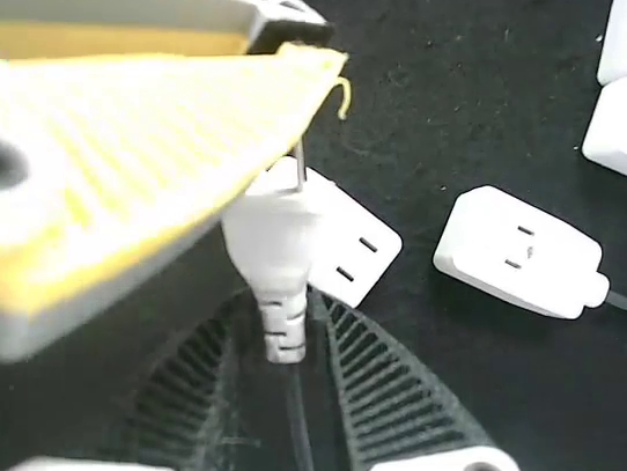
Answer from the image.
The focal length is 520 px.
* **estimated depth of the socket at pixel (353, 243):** 17 cm.
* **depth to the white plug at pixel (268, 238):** 11 cm.
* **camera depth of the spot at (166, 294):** 18 cm.
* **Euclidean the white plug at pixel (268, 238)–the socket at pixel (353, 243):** 6 cm.
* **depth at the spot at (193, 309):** 18 cm.
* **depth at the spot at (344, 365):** 10 cm.
